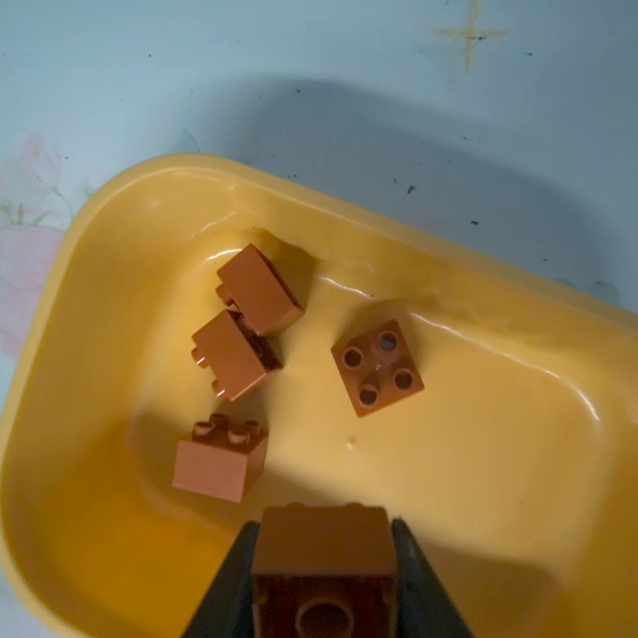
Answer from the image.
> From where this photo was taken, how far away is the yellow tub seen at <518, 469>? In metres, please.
The depth is 0.174 m.
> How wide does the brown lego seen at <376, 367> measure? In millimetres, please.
Best guess: 32 mm.
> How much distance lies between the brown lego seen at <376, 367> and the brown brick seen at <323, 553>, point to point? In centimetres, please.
Roughly 9.5 cm in a straight line.
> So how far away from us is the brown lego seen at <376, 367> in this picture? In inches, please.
I'd estimate 6.3 in.
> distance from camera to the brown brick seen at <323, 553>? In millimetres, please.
It's 73 mm away.
